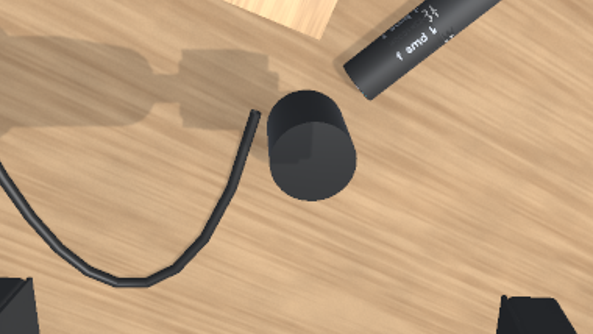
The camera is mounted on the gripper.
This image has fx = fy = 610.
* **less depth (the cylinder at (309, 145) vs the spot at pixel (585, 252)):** The cylinder at (309, 145).
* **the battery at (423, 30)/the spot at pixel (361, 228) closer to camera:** The battery at (423, 30).
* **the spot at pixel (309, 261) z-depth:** 29.2 centimetres.
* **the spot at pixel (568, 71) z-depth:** 25.9 centimetres.
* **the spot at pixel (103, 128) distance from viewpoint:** 25.5 centimetres.
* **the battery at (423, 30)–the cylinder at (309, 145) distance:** 6.2 centimetres.
